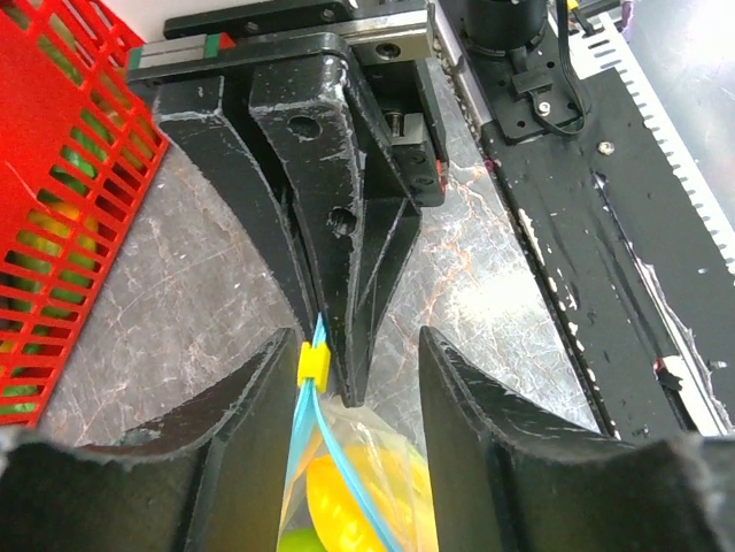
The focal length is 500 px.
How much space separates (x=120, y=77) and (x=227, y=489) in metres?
0.370

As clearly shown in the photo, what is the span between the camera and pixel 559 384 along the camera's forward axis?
33.9 centimetres

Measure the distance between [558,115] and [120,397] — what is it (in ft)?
1.339

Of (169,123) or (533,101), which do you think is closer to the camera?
(169,123)

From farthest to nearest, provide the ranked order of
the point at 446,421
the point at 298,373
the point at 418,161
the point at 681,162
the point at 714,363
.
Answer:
the point at 681,162
the point at 714,363
the point at 418,161
the point at 298,373
the point at 446,421

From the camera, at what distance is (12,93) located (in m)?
0.282

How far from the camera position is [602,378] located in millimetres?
335

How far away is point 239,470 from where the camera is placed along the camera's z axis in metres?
0.077

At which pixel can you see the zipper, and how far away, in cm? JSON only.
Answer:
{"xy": [302, 429], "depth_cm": 15.2}

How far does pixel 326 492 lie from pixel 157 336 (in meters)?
0.245

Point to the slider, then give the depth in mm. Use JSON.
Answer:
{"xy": [314, 363], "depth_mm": 154}

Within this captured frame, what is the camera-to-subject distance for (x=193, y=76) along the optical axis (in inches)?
4.69

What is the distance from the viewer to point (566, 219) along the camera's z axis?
36.7cm

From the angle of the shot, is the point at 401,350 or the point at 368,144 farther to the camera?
the point at 401,350

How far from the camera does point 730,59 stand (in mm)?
374

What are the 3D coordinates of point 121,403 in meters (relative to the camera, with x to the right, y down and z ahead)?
(-0.197, 0.101, 0.392)

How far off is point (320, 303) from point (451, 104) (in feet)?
0.988

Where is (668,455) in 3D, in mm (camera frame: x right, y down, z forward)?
(20, 12, 33)

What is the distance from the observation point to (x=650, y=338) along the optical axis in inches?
13.21
